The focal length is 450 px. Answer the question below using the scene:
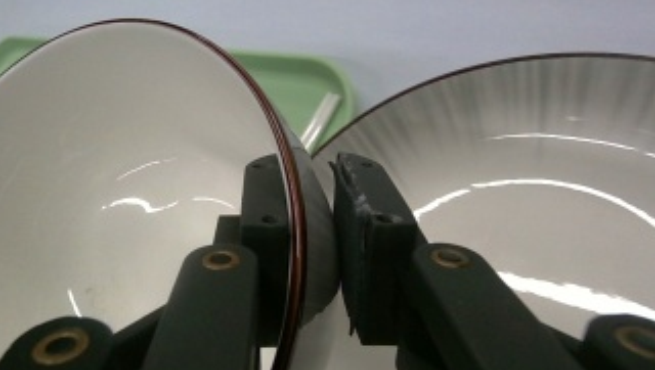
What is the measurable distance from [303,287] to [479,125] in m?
0.108

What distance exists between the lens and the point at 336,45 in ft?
0.736

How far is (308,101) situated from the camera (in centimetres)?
21.3

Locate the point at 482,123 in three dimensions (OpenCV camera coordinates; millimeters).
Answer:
(53, -21, 162)

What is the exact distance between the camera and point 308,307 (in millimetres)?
81

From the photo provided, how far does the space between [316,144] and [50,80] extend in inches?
4.20

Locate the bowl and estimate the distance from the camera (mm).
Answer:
(76,217), 169 mm

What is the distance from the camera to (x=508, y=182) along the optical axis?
0.162 meters

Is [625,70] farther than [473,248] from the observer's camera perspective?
No

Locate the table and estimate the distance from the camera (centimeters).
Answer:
[449, 15], 20.4 centimeters

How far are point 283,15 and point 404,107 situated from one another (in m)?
0.119

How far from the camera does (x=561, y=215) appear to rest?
0.501ft

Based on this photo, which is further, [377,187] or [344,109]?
[344,109]

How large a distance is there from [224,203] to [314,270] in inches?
3.54

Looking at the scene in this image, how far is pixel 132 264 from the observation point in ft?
0.574

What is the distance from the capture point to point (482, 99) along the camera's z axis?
0.518 ft

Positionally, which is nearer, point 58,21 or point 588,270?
point 588,270

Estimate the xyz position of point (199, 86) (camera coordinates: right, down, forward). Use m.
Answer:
(-0.038, -0.029, 0.130)

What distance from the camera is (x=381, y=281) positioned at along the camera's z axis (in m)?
0.082
